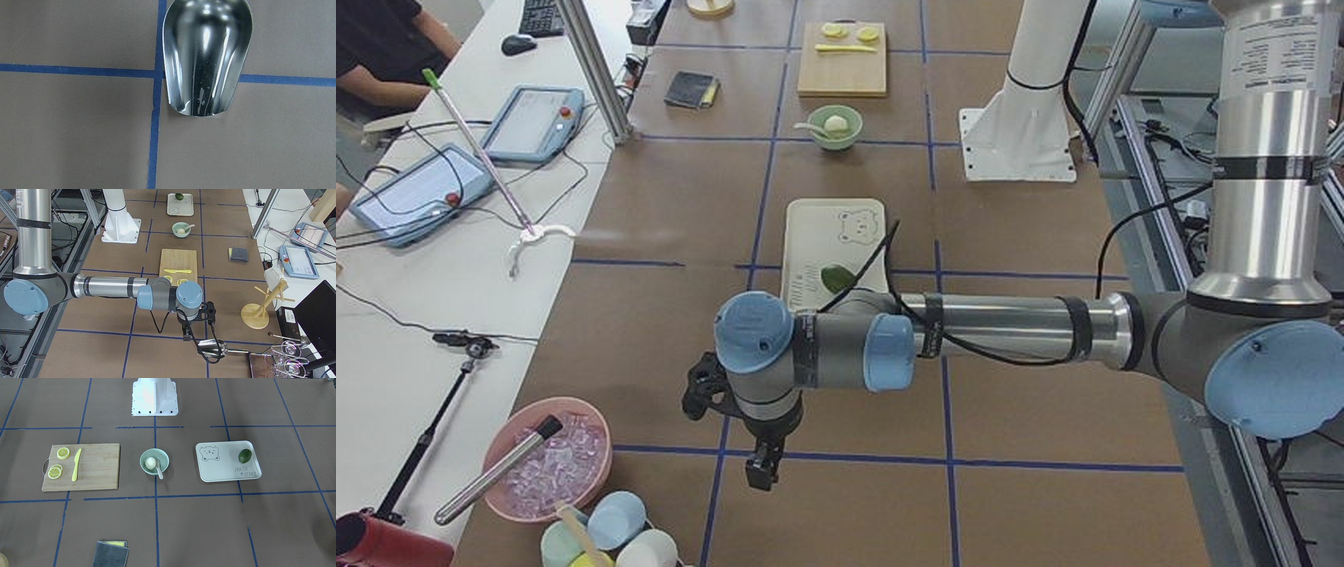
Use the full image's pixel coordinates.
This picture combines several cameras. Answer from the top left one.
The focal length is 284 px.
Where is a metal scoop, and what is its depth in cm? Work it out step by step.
Position in the image: (207, 50)
Opposite edges: (162, 37), (250, 37)
Size in pixels = 250 - 162 = 88 px
True size: about 9.5 cm
Depth = focal length * true size / size in pixels = 284 * 9.5 / 88 = 30.7 cm
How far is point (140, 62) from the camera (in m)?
0.358
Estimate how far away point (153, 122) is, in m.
0.355
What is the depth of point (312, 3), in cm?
34.2
